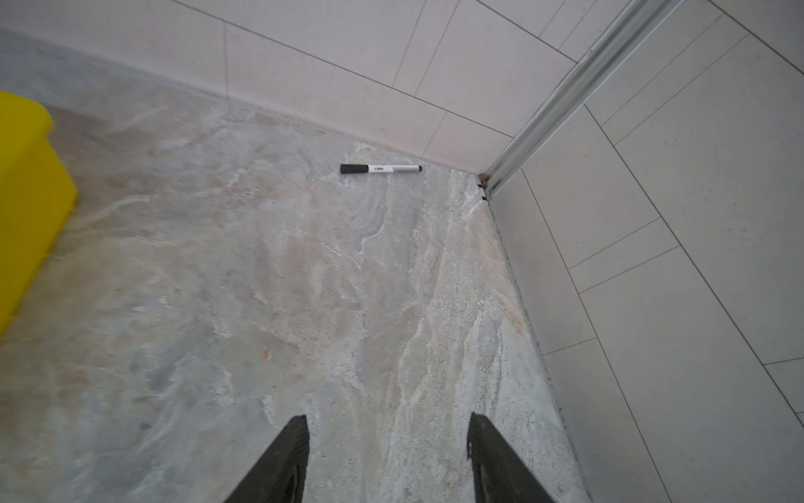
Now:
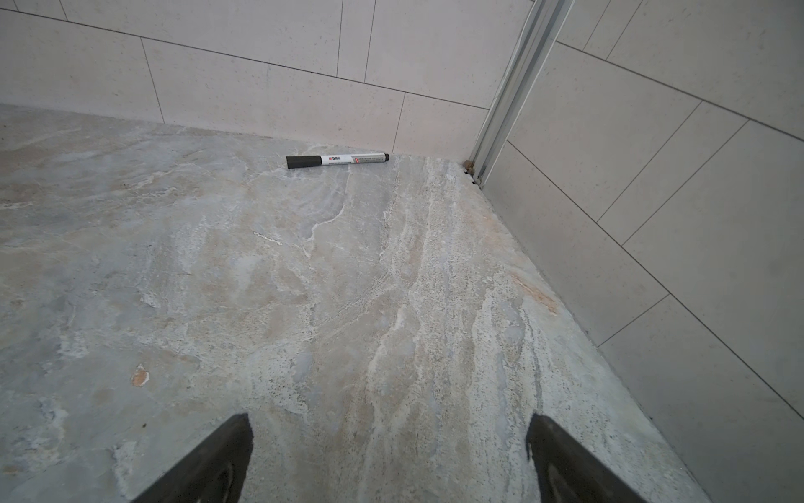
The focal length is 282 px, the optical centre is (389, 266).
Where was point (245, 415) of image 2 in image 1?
[329, 386]
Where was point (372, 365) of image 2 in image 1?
[401, 361]
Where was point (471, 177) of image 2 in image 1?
[483, 192]
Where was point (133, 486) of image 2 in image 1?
[276, 420]
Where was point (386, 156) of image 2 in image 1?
[419, 168]
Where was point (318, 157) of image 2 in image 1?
[366, 166]
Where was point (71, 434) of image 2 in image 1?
[237, 387]
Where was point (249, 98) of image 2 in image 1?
[309, 91]
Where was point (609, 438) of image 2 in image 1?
[531, 423]
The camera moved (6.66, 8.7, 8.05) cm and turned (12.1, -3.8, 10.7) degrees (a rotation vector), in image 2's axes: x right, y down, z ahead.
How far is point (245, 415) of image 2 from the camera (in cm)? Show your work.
Match in image 1: (329, 386)
Lens distortion: small, but non-square pixels can throw off triangulation
Estimated depth ≈ 15.8 cm
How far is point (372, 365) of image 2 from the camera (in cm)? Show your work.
Match in image 1: (401, 361)
Lens distortion: small
With the camera's turn undone = (401, 361) rotated by (-12.1, 3.8, -10.7) degrees = (447, 428)
Parallax in x = 447 - 372 = 75 px
Pixels from centre = 447 - 389 = 58 px
Depth = (focal length * move right - pixels from centre * move ahead) / parallax = (282 * 6.66 - 58 * 8.05) / 75 = (1878.12 - 466.9) / 75 = 1411.22 / 75 = 18.8 cm
